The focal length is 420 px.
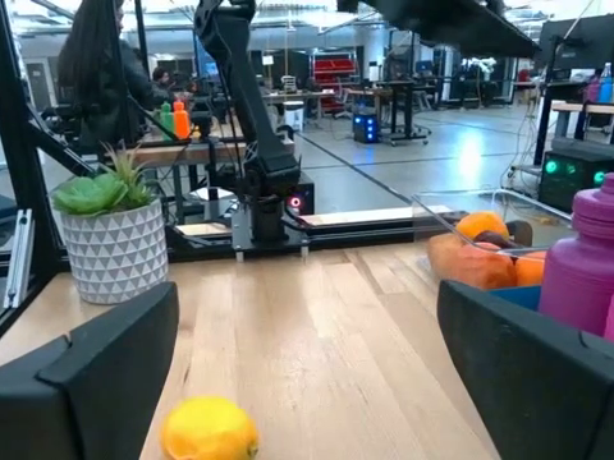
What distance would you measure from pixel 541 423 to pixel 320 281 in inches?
20.38

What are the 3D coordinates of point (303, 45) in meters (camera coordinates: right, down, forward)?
(-0.052, -2.434, 5.450)

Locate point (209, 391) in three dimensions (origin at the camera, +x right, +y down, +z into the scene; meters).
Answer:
(-0.093, 0.153, 0.386)

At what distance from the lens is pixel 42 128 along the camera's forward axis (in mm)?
566

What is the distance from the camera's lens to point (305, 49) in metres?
5.475

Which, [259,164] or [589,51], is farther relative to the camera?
[589,51]

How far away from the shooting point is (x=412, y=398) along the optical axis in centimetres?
38.1

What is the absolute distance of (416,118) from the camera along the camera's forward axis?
21.501 ft

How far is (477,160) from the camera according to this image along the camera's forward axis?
5.050 metres

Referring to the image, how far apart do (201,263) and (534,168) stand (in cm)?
400.5

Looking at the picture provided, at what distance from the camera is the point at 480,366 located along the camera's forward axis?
9.3cm

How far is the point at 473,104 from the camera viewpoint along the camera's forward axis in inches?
246.72

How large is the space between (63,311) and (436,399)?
0.459m

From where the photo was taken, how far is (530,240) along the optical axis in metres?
0.613

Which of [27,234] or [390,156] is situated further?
[390,156]

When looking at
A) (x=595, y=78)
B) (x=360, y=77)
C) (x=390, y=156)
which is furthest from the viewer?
(x=360, y=77)

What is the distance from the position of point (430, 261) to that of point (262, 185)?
0.277 meters

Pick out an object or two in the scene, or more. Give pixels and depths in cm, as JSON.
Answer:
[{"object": "potted plant", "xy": [113, 237], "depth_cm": 50.6}]
